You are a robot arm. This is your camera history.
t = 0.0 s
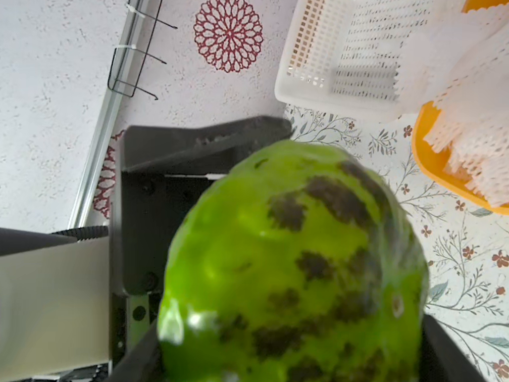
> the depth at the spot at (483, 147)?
11.8 inches
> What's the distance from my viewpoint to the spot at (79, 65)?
27.6 inches
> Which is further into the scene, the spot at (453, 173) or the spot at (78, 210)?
the spot at (78, 210)
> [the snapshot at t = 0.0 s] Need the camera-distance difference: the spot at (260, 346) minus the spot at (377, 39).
-19.1 inches
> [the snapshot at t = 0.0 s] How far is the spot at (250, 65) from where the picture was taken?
32.7 inches
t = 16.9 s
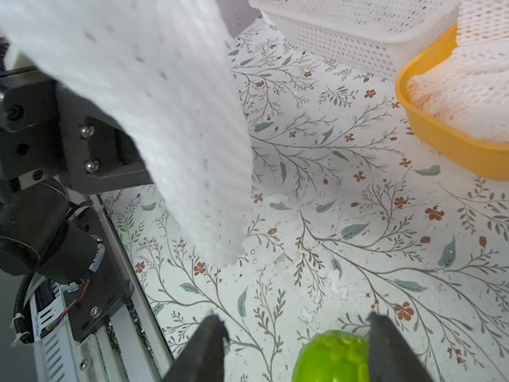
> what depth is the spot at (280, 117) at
20.5 inches
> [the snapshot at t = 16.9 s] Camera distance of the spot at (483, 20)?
12.3 inches
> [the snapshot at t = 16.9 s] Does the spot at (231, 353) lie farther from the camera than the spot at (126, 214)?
no
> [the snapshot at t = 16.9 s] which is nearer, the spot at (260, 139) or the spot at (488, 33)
the spot at (488, 33)
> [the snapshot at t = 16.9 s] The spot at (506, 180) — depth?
12.1 inches
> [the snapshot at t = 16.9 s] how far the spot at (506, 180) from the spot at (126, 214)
20.0 inches
